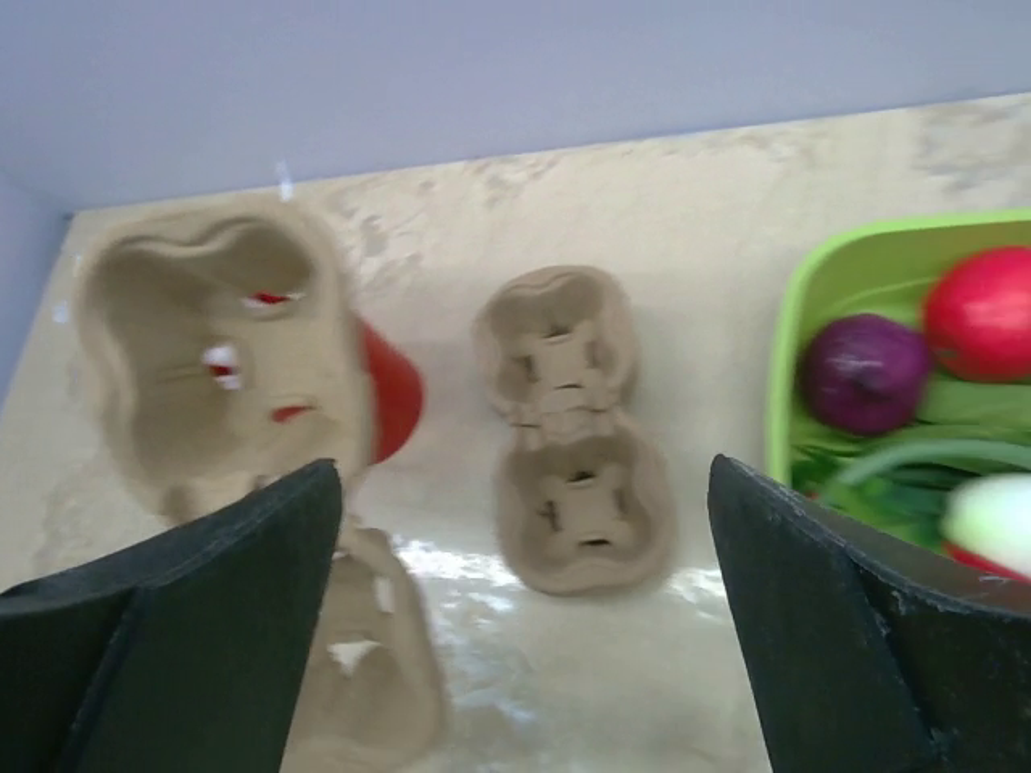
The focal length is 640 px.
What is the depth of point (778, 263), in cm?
47.6
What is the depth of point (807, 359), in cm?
39.5
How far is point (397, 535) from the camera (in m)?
0.481
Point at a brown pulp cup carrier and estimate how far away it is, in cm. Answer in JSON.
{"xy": [585, 503], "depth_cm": 41.5}
